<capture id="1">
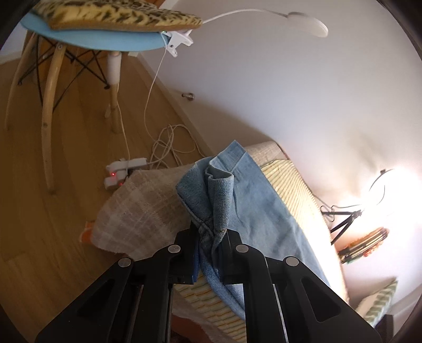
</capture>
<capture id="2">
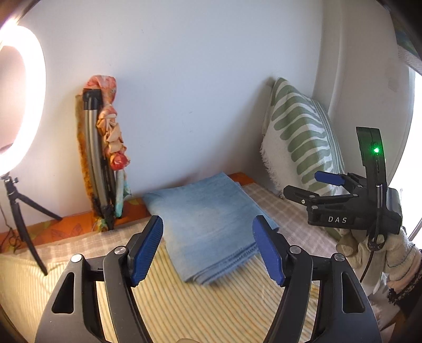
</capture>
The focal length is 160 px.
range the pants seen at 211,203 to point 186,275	18.7 cm
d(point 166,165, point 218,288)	30.2 cm
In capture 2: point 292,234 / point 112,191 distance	47.2 cm
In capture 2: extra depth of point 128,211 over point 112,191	8.1 cm
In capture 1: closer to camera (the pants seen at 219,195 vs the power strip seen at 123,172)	The pants
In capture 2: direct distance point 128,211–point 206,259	22.2 cm
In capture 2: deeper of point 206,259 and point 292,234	Point 292,234
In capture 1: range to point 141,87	76.0 cm
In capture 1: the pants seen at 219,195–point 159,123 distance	71.6 cm
